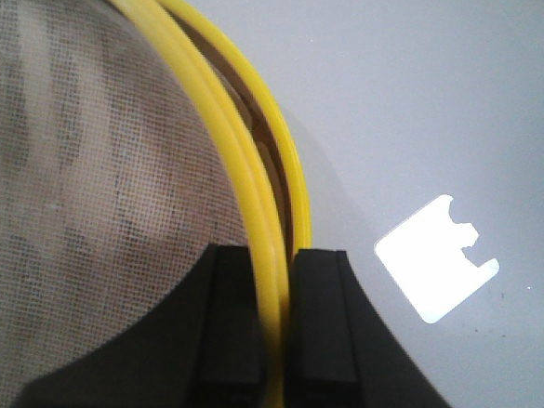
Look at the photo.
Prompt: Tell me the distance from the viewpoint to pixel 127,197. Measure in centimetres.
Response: 14.7cm

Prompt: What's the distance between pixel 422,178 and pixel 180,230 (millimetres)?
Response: 146mm

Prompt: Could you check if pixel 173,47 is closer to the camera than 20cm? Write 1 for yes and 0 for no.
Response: 1

